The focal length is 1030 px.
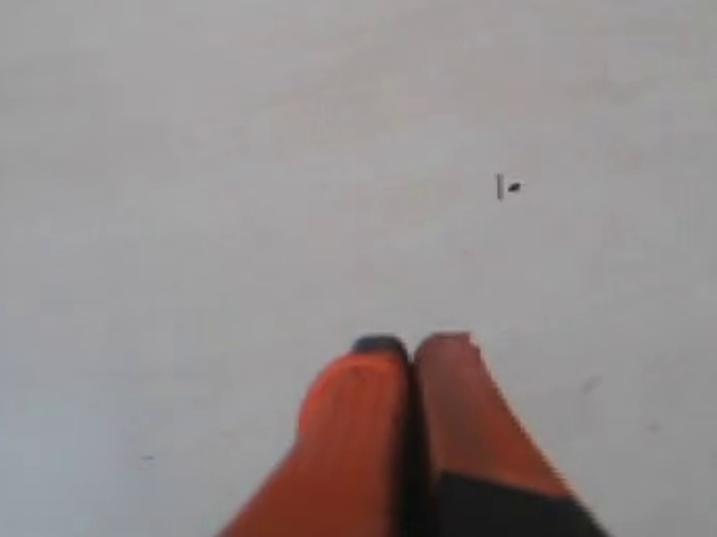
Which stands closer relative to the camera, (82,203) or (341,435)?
(341,435)

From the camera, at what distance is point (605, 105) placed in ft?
1.087

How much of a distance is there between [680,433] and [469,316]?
0.227 feet

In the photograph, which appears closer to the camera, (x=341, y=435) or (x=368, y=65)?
(x=341, y=435)

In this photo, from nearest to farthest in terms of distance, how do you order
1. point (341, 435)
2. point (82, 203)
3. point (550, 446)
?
point (341, 435) → point (550, 446) → point (82, 203)

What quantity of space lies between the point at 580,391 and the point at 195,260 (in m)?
0.125

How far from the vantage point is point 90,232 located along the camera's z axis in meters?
0.335

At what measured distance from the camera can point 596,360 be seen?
12.28 inches

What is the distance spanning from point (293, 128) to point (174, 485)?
0.115 meters

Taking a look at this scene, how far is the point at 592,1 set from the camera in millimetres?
341

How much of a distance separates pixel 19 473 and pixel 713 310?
0.211m

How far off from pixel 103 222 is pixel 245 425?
0.080 metres

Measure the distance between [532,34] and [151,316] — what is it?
15.5 centimetres

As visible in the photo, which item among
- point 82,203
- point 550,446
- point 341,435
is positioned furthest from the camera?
point 82,203

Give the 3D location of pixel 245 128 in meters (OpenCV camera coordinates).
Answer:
(-0.037, -0.046, 0.339)

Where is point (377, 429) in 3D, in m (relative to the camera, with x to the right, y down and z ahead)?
(0.002, 0.014, 0.095)

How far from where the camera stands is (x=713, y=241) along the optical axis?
317mm

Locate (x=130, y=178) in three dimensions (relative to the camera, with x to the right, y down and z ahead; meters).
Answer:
(-0.074, -0.029, 0.338)

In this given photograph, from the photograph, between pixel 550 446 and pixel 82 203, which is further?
pixel 82 203

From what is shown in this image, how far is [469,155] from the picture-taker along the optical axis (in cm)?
33.1

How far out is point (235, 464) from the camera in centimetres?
31.3

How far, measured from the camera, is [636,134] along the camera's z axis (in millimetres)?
328

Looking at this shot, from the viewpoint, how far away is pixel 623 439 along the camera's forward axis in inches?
12.05
